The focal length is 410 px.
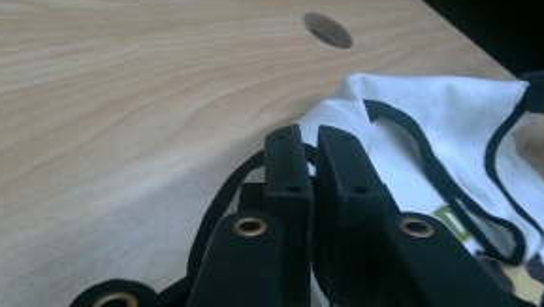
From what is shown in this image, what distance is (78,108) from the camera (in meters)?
0.192

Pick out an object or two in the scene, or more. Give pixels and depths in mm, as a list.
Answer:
- wooden bench (57, 89): 193 mm

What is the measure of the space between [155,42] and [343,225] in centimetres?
20.8

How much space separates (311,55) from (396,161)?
0.351ft

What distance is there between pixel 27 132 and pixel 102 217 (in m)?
0.051

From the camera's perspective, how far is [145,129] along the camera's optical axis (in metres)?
0.201

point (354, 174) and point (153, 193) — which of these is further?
point (153, 193)

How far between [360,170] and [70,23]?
20.8 cm

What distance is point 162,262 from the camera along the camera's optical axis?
0.536 feet

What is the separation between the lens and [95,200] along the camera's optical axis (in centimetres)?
16.7

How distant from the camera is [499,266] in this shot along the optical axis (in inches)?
9.77

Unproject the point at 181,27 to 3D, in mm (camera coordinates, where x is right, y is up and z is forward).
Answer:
(-61, 85, 268)

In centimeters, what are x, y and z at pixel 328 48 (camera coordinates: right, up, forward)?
(4.7, 8.8, 33.7)

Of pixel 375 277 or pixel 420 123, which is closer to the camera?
pixel 375 277

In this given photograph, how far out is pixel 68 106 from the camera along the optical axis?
19.0 centimetres

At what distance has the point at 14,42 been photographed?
19.9 cm

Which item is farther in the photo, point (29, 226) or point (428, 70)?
point (428, 70)

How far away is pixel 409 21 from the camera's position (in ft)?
1.507
